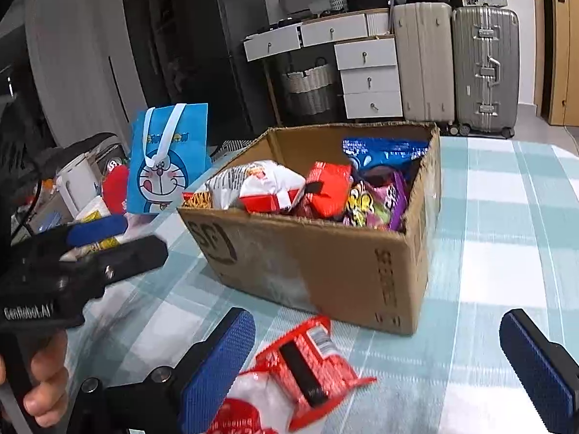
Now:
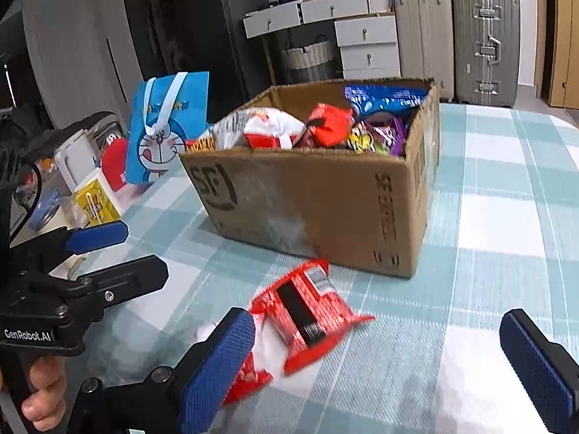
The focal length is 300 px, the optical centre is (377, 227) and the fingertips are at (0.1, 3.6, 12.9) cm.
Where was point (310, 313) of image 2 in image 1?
[313, 376]
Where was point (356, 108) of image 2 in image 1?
[355, 162]
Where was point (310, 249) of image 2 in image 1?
[311, 306]
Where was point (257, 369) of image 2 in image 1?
[263, 427]
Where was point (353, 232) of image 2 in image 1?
[354, 295]
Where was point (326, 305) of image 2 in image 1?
[328, 369]
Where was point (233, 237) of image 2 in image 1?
[234, 286]
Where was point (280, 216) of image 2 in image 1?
[279, 276]
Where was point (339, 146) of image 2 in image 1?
[337, 215]
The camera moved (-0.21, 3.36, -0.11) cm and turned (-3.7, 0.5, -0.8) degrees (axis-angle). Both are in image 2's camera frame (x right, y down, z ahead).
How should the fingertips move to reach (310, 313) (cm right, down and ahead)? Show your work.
Match in image 1: (313, 376)
Lens distortion: too large to triangulate
Depth by eye ~ 20.2 cm
Right of the camera ~ -4.7 cm
Down from the camera ~ 6.1 cm
Offset = (right, down, depth) - fingertips = (-4.7, 6.1, 20.2) - (0.1, 3.6, 12.9) = (-4.8, 2.5, 7.3) cm
Is that point where the fingertips would close? no
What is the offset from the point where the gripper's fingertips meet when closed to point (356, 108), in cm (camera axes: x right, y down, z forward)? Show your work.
Match in image 1: (355, 162)
Lens distortion: too large to triangulate
Depth by eye ~ 24.8 cm
Right of the camera ~ -1.8 cm
Down from the camera ~ -10.5 cm
Offset = (right, down, depth) - fingertips = (-1.8, -10.5, 24.8) - (0.1, 3.6, 12.9) = (-1.9, -14.1, 11.9) cm
Is that point where the fingertips would close? no
